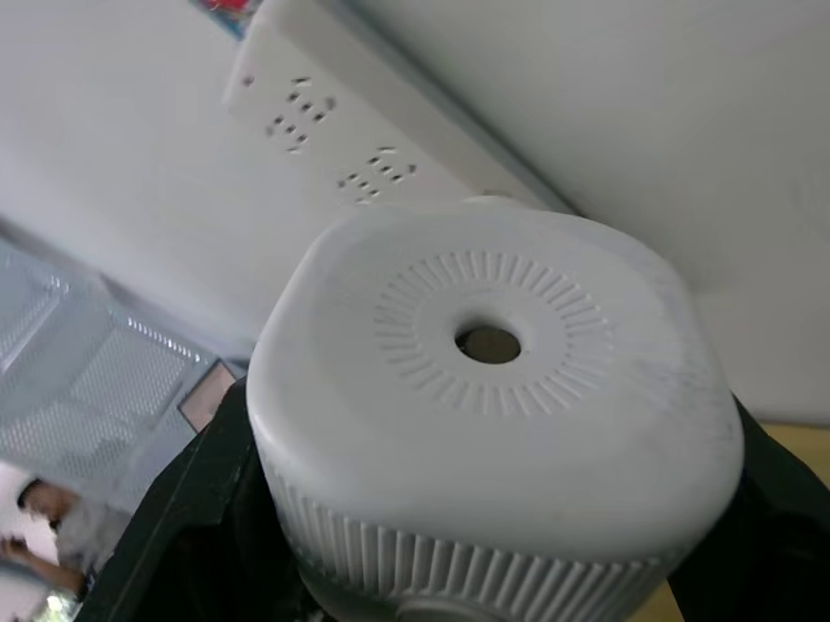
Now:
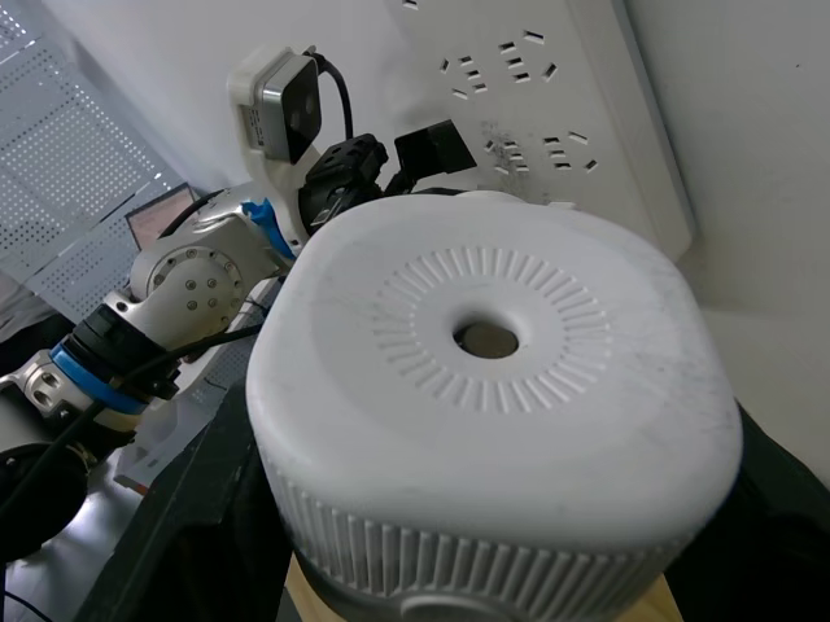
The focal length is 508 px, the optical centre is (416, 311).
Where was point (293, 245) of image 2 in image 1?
hidden
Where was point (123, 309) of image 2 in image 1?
hidden
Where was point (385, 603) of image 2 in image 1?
on the gripper
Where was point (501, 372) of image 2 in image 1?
moved
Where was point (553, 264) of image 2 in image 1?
moved
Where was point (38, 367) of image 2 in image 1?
hidden
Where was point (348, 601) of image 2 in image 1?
on the gripper
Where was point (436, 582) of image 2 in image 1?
on the gripper
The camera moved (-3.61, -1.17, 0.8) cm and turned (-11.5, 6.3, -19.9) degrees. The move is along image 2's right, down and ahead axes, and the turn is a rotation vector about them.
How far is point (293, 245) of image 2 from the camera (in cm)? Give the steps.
Match in image 1: hidden, so can't triangulate
Depth by eye ≈ 26.5 cm
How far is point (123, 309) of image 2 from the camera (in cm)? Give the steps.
Match in image 1: hidden, so can't triangulate
Depth by eye ≈ 26.6 cm
